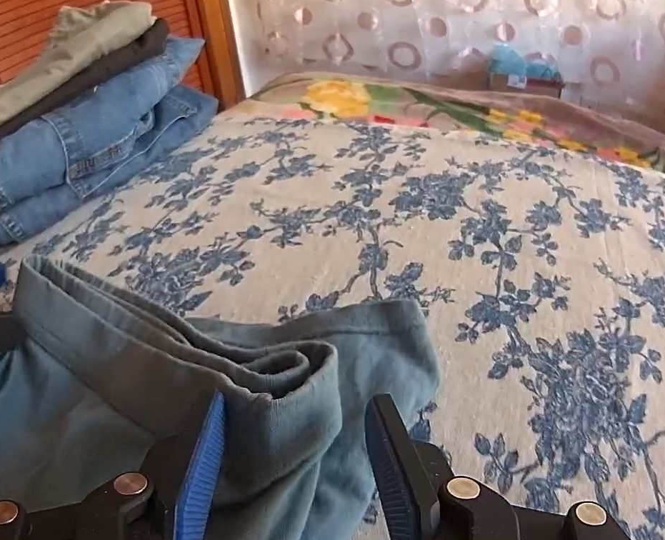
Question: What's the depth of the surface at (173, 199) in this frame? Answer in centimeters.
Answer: Roughly 32.3 cm.

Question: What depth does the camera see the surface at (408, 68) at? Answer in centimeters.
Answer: 192.5 cm.

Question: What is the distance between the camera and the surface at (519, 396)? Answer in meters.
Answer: About 0.169 m.

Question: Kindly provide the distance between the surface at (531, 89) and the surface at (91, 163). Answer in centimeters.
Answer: About 174.2 cm.

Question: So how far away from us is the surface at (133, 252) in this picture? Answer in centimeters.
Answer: It's roughly 27.4 cm from the lens.

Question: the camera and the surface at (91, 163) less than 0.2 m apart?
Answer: No.

